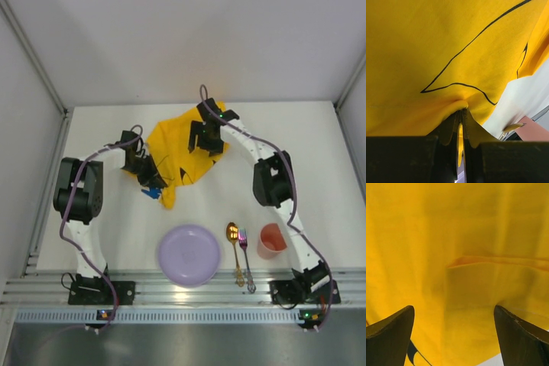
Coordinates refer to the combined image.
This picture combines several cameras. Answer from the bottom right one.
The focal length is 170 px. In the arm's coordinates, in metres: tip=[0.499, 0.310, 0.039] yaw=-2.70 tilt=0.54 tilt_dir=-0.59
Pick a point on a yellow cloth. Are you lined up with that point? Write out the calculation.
Yellow cloth: pixel (470, 238)
Going straight down, the gripper lands at: (455, 304)
Offset right in the picture ≈ 0.011 m
Offset up in the picture ≈ 0.060 m
Picture right, in the arm's axes = (cos(yaw), sin(yaw)) = (cos(-2.70), sin(-2.70)) = (-0.904, -0.427)
Picture up, in the arm's axes = (-sin(yaw), cos(yaw)) = (0.427, -0.904)
Move = offset right * picture right + offset up * picture up = 0.011 * (-0.904, -0.427) + 0.060 * (0.427, -0.904) = (0.016, -0.059) m
New position = tip + move = (0.499, 0.310) + (0.016, -0.059) = (0.515, 0.251) m
Distance to move = sqrt(0.016^2 + (-0.059)^2) = 0.061 m
Lined up (within 0.02 m)? 0.061 >= 0.02, so no
